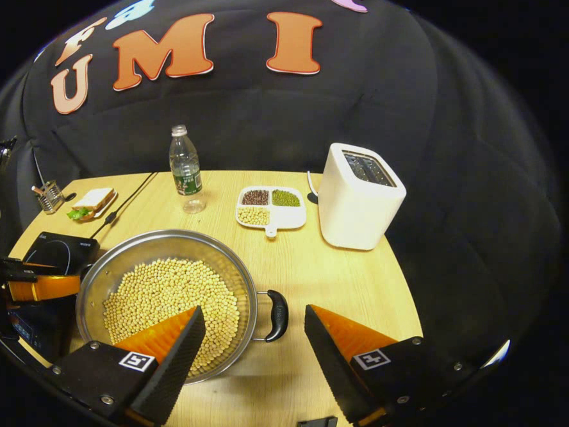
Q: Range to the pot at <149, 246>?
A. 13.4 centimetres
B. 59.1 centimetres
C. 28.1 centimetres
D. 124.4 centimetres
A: C
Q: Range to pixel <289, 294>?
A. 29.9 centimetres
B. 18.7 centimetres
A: A
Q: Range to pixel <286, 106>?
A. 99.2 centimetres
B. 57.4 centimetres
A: B
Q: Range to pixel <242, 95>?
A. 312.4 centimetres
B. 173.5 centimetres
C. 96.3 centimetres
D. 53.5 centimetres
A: D
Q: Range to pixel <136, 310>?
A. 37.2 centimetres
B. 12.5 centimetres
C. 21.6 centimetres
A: C
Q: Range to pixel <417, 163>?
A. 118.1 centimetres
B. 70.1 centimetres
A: B
